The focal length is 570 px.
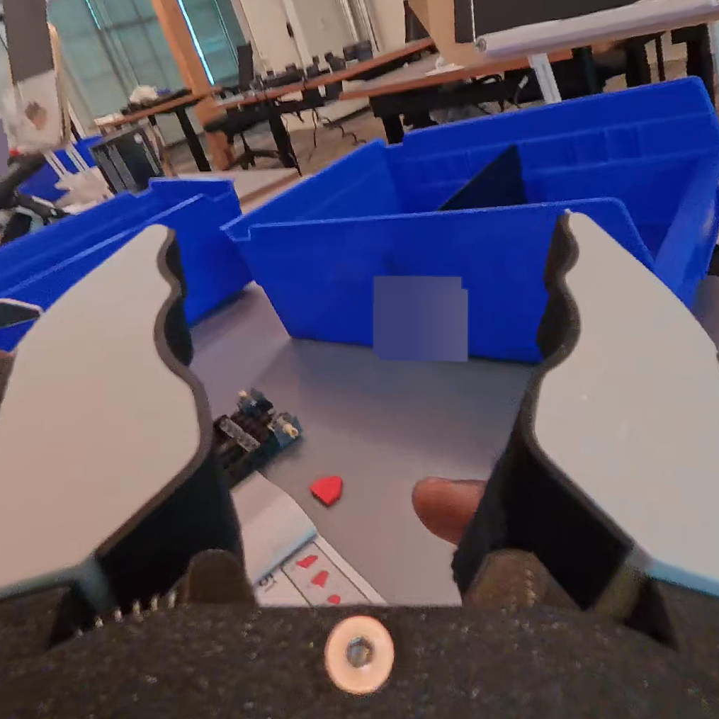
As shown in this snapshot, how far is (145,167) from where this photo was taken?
2.923 ft

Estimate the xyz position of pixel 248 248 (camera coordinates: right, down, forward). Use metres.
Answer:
(-0.079, -0.085, 0.400)

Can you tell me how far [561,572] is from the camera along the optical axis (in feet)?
0.248

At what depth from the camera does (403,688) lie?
5.3 cm

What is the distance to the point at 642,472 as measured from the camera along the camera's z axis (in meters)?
0.072

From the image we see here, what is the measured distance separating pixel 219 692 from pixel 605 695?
32mm

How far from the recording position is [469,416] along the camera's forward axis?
0.318 meters

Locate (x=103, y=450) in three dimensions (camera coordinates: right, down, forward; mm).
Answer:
(-32, 10, 76)

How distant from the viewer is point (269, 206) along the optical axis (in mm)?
434

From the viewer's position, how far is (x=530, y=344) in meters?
0.318

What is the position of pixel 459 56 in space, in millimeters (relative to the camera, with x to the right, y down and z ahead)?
(93, -287, 486)

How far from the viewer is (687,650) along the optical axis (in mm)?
59

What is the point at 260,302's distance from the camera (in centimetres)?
53.5
